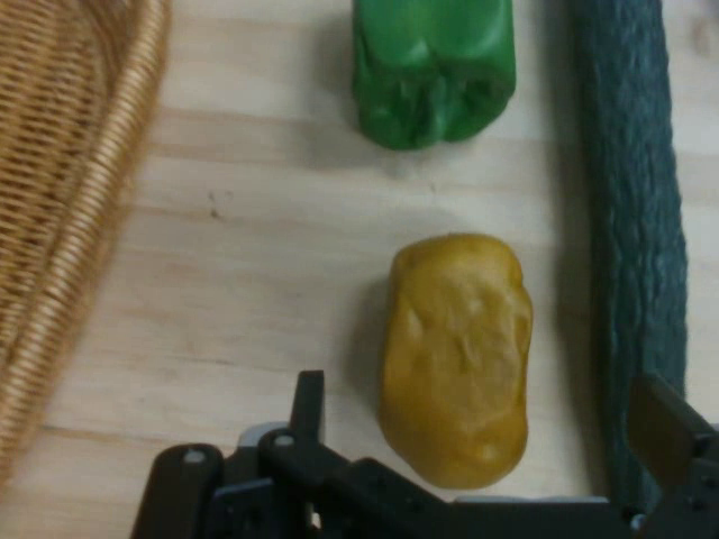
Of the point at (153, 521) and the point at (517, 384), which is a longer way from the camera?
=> The point at (517, 384).
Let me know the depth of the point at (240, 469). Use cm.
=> 12.4 cm.
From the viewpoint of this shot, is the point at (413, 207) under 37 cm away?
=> Yes.
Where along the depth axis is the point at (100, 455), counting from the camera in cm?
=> 26.6 cm.
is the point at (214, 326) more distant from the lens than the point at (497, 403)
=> Yes.
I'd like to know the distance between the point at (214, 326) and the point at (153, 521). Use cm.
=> 17.9 cm.
